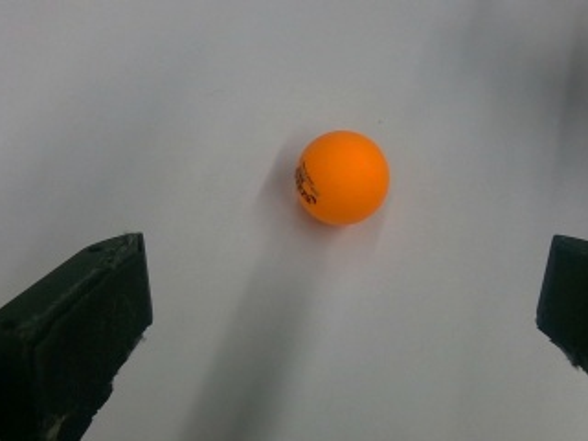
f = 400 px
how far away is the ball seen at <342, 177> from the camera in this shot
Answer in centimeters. Approximately 15.8 cm.
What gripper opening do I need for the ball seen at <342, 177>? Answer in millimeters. Approximately 39 mm.
